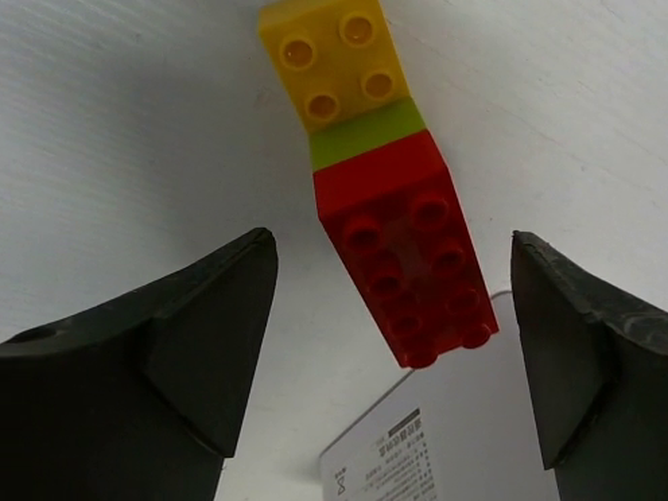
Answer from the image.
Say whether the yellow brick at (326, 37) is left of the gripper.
yes
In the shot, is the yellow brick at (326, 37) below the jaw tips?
No.
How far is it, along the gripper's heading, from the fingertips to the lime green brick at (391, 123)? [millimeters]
20 mm in the pointing direction.
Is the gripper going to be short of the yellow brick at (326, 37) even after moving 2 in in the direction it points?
no
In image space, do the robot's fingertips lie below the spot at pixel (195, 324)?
No.
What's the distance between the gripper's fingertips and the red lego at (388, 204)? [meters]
Around 0.030 m, I'd say.
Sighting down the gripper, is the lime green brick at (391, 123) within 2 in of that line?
yes
